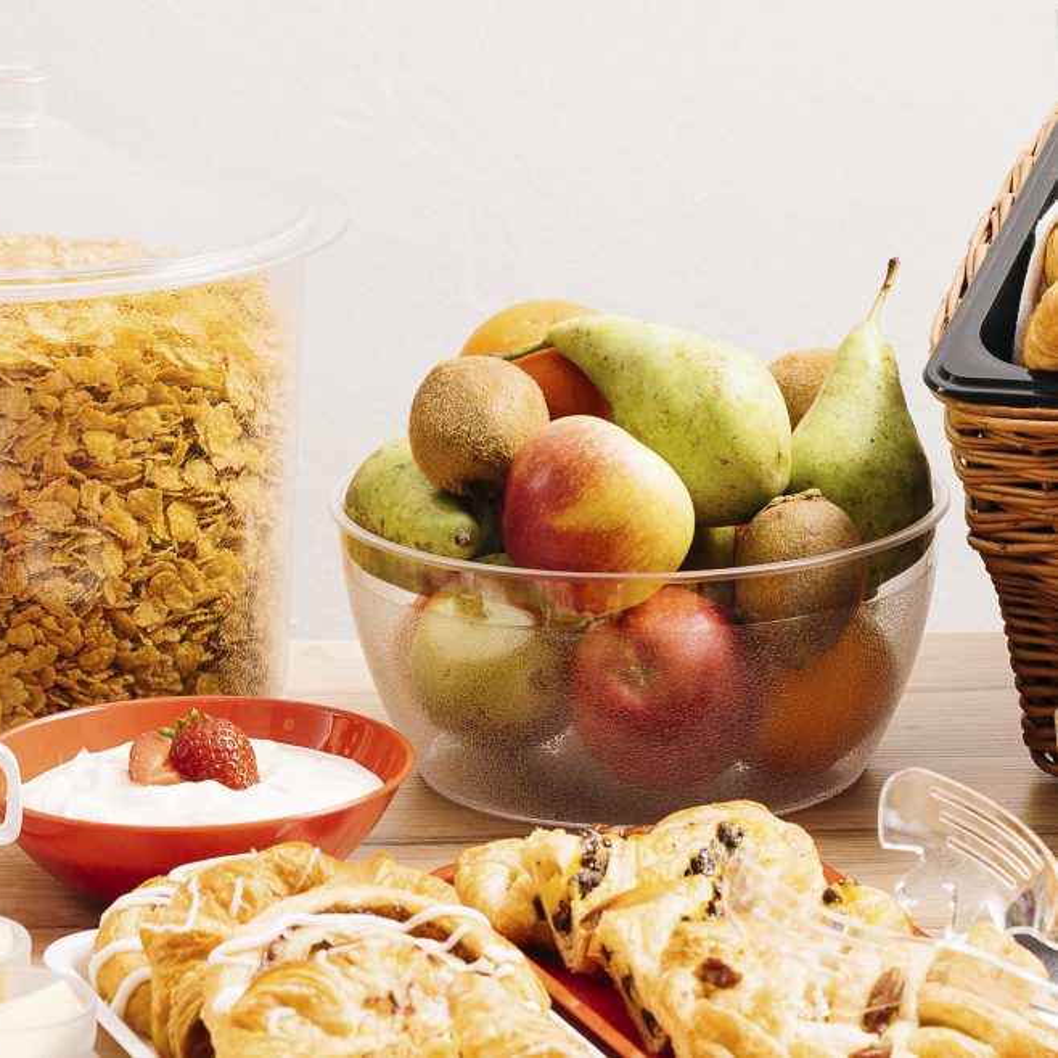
What's the camera's distance to the red serving bowl near [184, 844] (millimeters)? Answer: 1022 millimeters.
I need the length of the green pear near [865, 441]. Use millimeters. Answer: 124 millimeters.
How far into the scene is the green pear near [865, 441], counting from the camera (millimeters)? Answer: 1117 millimeters.
The red serving bowl near [184, 844] to the clear plastic fruit bowl near [640, 676], how far (millimeters)? Answer: 183 millimeters.
